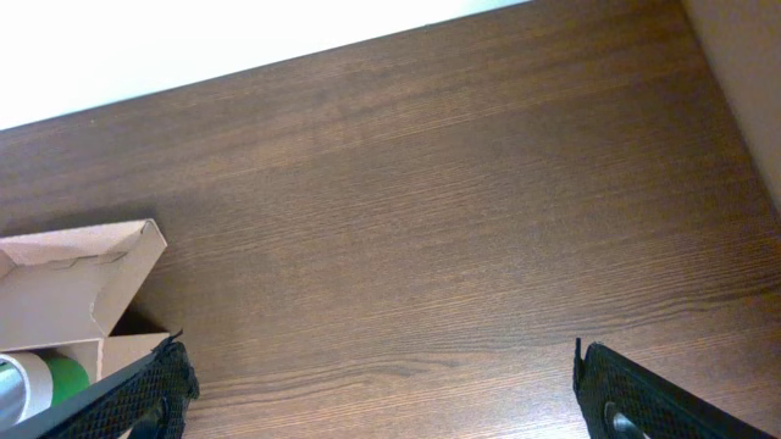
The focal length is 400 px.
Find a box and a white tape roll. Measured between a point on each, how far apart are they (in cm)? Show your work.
Box: pixel (75, 270), depth ≈ 45.8 cm
White tape roll: pixel (26, 378), depth ≈ 38.7 cm
Gap across the image ≈ 9.8 cm
Depth gap = 45.8 - 38.7 = 7.1 cm
Straight-line distance = √(gap across the image² + depth gap²) = √(9.8² + 7.1²) = 12.1 cm
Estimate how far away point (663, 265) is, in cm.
43.1
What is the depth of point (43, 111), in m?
0.538
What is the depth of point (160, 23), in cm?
44.1
